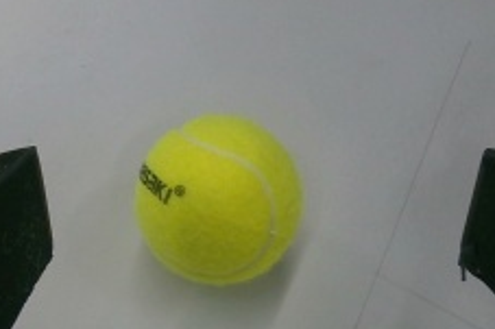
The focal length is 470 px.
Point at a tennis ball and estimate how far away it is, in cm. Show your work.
Position in the image: (219, 197)
Endpoints: (219, 116), (219, 284)
Span in pixels = 284 − 116 = 168 px
True span ≈ 6.2 cm
Distance from the camera = focal length × true span / span in pixels = 470 × 6.2 / 168 = 17.3 cm
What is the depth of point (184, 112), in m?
0.254
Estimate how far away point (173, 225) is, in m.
0.165
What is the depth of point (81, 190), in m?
0.224
